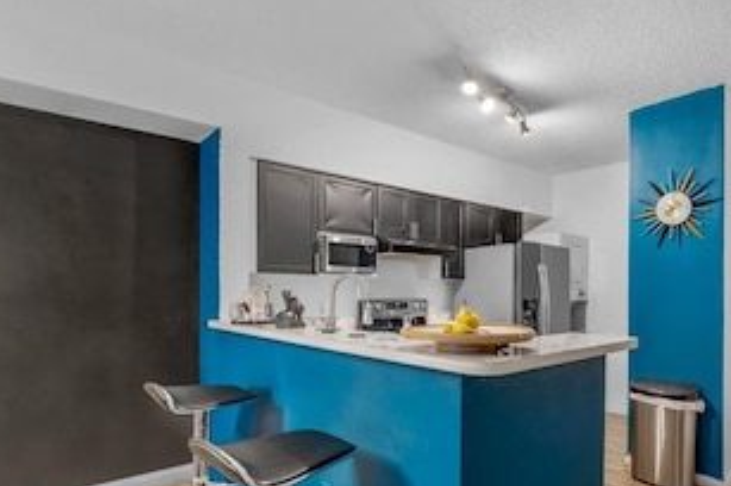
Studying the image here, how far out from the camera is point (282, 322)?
106 inches

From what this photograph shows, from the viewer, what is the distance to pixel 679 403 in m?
2.85

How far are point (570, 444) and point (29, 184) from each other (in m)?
3.10

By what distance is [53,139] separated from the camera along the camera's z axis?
10.4 ft

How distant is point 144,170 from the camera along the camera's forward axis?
3443 millimetres

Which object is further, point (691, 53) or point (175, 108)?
point (175, 108)

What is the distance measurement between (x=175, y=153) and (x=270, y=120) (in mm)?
652

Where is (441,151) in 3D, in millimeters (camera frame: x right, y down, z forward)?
(759, -790, 4565)

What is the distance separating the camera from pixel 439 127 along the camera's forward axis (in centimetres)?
419

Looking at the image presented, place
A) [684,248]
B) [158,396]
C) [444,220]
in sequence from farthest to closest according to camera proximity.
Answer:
[444,220], [684,248], [158,396]

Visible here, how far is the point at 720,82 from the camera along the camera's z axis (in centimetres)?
300

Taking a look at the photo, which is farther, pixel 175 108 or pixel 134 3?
pixel 175 108

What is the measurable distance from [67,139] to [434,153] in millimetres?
2669

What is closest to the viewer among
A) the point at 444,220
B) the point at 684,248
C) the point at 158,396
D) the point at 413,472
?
the point at 413,472

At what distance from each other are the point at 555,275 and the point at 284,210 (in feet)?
8.33

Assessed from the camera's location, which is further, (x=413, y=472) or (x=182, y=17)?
(x=182, y=17)

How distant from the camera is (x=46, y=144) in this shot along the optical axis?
10.4 ft

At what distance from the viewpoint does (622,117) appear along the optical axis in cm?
370

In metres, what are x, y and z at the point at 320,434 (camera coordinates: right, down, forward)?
(-0.13, 0.69, 1.75)

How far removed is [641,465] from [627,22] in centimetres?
267

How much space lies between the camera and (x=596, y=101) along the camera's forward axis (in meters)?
3.43

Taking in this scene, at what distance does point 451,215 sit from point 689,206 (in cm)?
195

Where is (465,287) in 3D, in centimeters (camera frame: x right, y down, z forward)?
(102, 45, 466)
